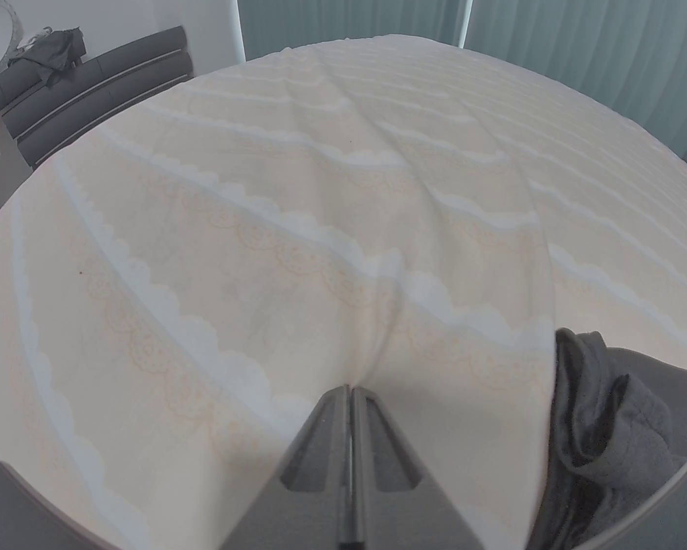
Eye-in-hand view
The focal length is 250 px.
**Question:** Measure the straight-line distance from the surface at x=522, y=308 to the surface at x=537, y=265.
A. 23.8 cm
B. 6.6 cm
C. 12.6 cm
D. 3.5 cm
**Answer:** D. 3.5 cm

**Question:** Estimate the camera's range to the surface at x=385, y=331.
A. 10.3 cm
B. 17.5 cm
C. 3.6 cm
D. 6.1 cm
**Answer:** A. 10.3 cm

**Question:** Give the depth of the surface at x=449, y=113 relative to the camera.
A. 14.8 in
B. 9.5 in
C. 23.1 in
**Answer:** B. 9.5 in

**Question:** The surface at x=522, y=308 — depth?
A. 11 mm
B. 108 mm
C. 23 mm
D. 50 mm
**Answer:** B. 108 mm

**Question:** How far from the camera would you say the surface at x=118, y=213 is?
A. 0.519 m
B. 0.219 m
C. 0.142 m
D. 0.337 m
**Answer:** C. 0.142 m

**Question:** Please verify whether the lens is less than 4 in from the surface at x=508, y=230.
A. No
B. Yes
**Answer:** A. No

